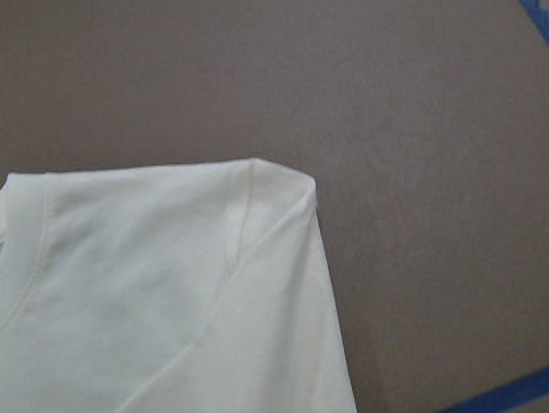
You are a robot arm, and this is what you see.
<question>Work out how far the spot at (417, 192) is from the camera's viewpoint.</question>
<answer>Close to 0.295 m.</answer>
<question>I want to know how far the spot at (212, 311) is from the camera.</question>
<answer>It's about 0.286 m away.</answer>
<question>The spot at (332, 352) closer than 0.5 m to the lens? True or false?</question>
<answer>True.</answer>
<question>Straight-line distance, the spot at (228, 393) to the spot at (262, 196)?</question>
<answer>Around 0.098 m, point to point.</answer>
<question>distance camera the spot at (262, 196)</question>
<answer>The depth is 0.308 m.</answer>
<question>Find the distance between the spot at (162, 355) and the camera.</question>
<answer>Approximately 0.282 m.</answer>
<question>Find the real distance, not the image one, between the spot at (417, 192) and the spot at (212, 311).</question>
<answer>Around 0.114 m, point to point.</answer>
